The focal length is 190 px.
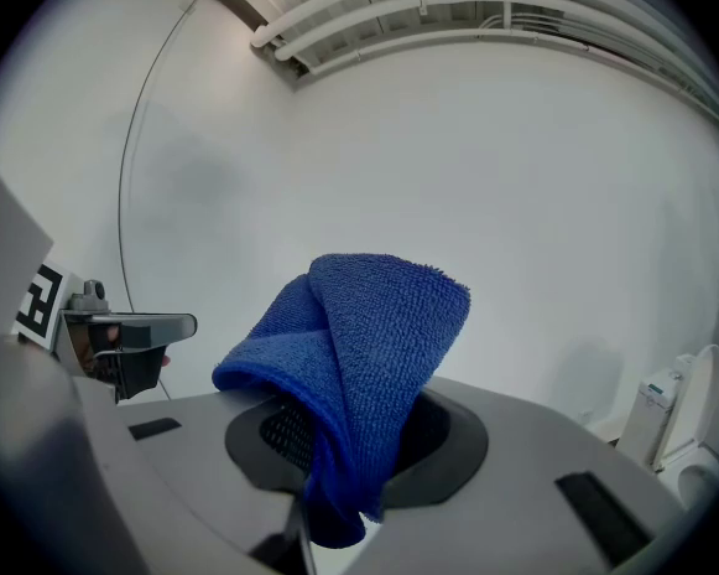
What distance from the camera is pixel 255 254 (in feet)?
2.72

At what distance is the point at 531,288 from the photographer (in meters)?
0.59

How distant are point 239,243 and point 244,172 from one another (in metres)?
0.35

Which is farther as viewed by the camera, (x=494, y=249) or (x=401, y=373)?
(x=494, y=249)

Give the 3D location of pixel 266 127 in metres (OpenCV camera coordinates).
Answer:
(-0.537, -0.913, 0.798)

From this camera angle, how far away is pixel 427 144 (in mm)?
692

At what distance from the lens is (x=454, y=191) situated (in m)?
0.67

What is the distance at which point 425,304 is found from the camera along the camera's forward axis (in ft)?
0.22

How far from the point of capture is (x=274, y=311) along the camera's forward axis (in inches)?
4.30

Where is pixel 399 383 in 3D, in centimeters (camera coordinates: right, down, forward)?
(1.4, 3.4, 6.2)

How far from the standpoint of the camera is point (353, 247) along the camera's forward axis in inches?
33.25

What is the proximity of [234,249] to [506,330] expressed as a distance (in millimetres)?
1198

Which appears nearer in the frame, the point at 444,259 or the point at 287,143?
the point at 444,259

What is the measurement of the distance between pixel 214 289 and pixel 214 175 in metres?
0.48

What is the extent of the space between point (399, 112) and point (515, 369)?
1330 millimetres

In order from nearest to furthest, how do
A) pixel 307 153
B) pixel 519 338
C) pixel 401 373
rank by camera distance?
pixel 401 373, pixel 519 338, pixel 307 153

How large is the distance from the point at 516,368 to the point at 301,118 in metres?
1.79

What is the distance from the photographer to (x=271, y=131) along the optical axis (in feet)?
2.75

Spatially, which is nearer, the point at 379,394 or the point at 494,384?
the point at 379,394

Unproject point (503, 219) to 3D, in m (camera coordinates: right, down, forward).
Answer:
(0.578, -0.266, 0.615)

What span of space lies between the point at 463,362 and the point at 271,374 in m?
0.85

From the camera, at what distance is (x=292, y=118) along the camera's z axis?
930 millimetres

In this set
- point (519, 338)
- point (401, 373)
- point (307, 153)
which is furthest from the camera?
point (307, 153)
